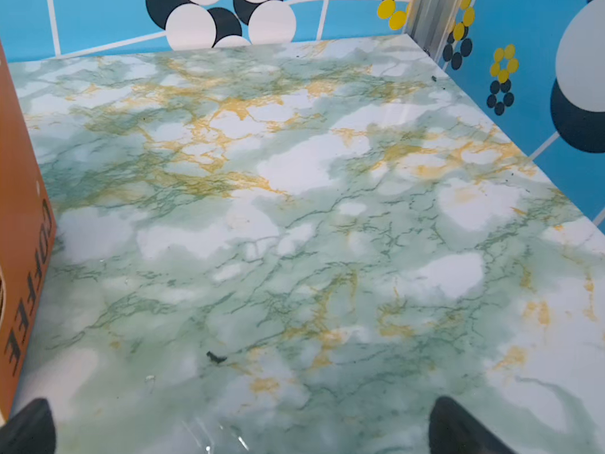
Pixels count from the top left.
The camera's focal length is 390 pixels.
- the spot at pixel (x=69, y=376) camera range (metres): 0.165
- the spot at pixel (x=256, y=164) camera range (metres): 0.271
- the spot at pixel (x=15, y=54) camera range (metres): 0.358
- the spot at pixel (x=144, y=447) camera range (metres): 0.155
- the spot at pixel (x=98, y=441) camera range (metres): 0.153
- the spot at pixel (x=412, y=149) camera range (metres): 0.301
